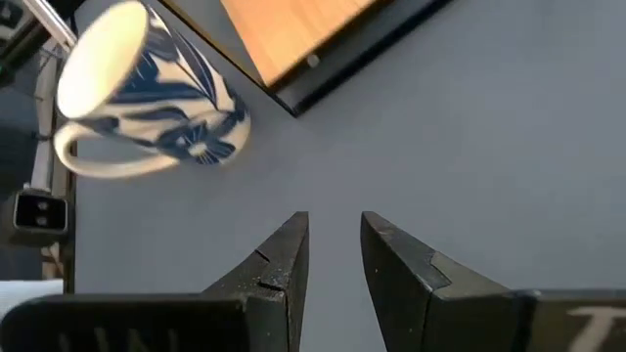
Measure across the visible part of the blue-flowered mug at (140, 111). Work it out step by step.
True size ≈ 12.1 cm
Edge pixels: (79, 173), (199, 53)
Size in pixels = √((199 - 79)² + (173 - 53)²) = 170 px
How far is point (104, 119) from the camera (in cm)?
18.6
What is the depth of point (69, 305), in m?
0.033
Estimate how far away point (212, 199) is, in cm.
27.8
